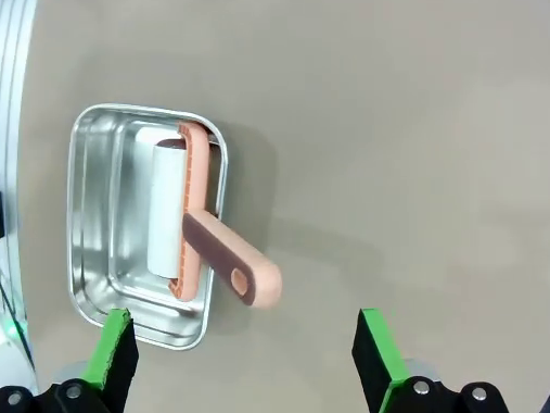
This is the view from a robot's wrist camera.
Question: Measured from the camera, is the spot at [234, 174] farther than the spot at [9, 202]? Write 1 for yes and 0 for no.
Answer: 0

Question: distance camera the spot at [174, 328]
Answer: That's 31.1 centimetres.

Question: dist the spot at [515, 277] to the spot at [234, 174]?
Answer: About 25.5 centimetres.

